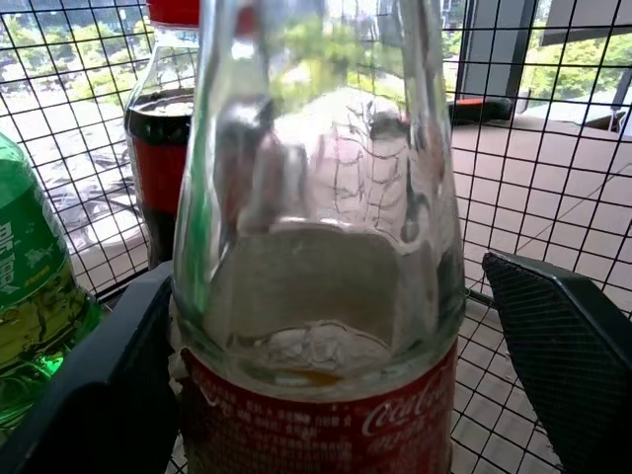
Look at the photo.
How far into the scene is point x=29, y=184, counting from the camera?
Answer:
12.9 cm.
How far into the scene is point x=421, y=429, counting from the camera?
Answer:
6.4 cm.
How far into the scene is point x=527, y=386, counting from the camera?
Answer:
8.0 cm.
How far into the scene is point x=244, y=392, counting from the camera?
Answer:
5.9 cm.
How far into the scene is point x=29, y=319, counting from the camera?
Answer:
13.5 cm.
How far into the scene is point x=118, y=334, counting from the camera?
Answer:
6.3 cm.
